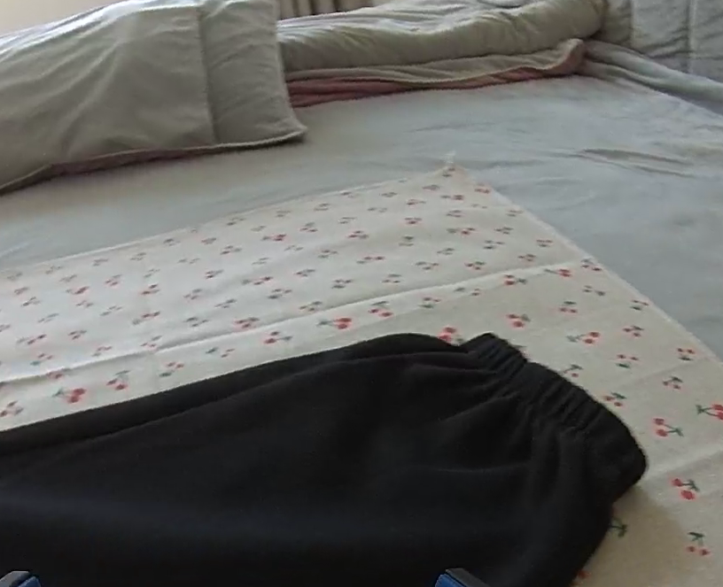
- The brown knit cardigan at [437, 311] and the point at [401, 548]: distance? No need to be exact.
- I can't spot any brown knit cardigan.
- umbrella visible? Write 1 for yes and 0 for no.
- 0
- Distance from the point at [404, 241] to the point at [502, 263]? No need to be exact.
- 3 inches
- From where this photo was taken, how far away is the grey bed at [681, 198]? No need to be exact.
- 22 inches
